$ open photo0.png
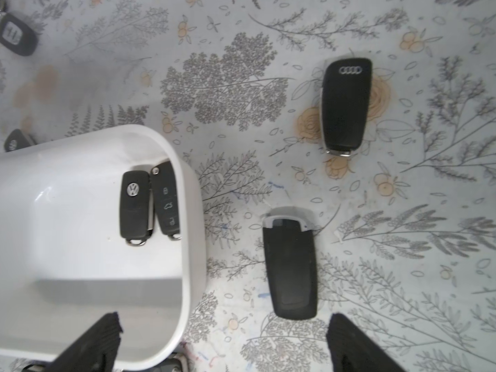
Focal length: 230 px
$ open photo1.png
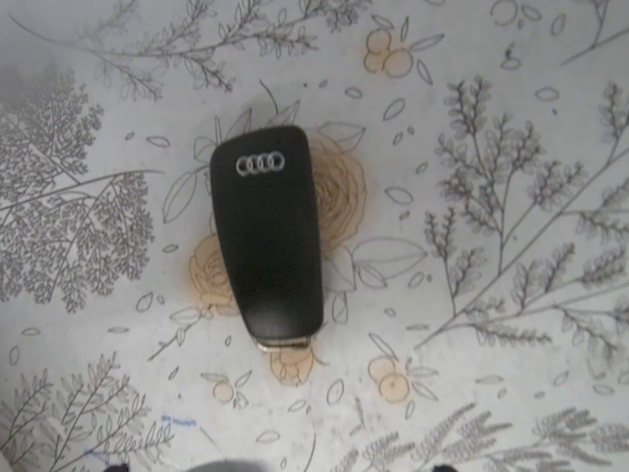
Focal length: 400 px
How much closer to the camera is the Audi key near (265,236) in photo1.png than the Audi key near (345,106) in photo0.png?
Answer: 4.7 centimeters
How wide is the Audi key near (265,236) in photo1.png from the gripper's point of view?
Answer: 3.3 centimeters
